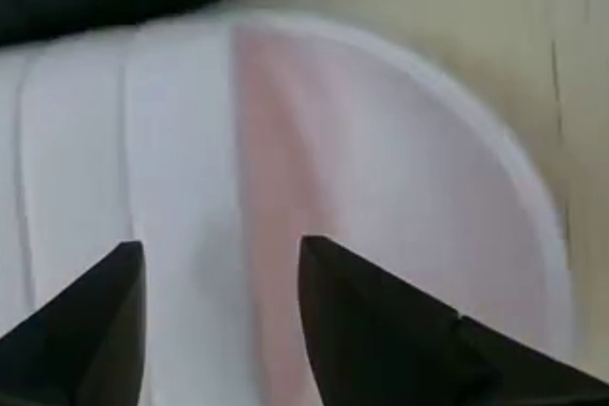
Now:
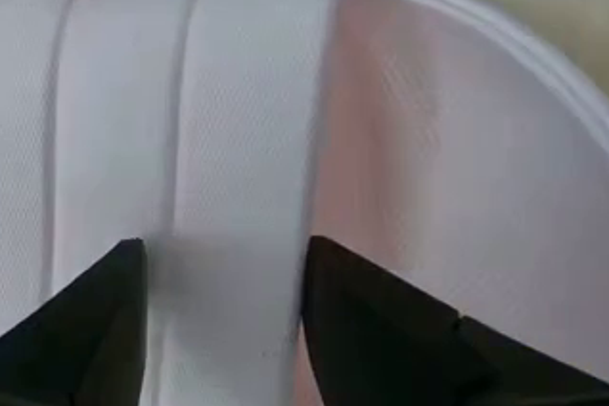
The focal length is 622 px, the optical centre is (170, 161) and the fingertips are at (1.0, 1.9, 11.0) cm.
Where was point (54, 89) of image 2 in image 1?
[19, 162]
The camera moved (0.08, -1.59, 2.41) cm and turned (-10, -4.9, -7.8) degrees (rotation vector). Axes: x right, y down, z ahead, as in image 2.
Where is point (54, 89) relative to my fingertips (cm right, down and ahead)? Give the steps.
Same point in image 1: (19, 162)
Lens distortion: small
With the camera's turn undone = (19, 162) rotated by (10, 4.9, 7.8) degrees = (81, 36)
Disparity in y = 36 - 89 = -53 px
Pixels from centre = 36 - 161 = -125 px
Depth = (focal length · move down - pixels from centre · move ahead) / disparity = (622 · (-1.59) - (-125) · 2.41) / (-53) = (-988.98 - (-301.25)) / (-53) = -687.73 / (-53) = 13.0 cm
Right of the camera = (x - centre x) · depth / focal length = (54 - 170) · 13.0 / 622 = -2.4 cm
Down from the camera = (y - centre y) · depth / focal length = (89 - 161) · 13.0 / 622 = -1.5 cm
Offset = (right, down, depth) - fingertips = (-2.4, -1.5, 13.0) - (1.0, 1.9, 11.0) = (-3.4, -3.4, 2.0) cm
Is that point where the fingertips would close? no
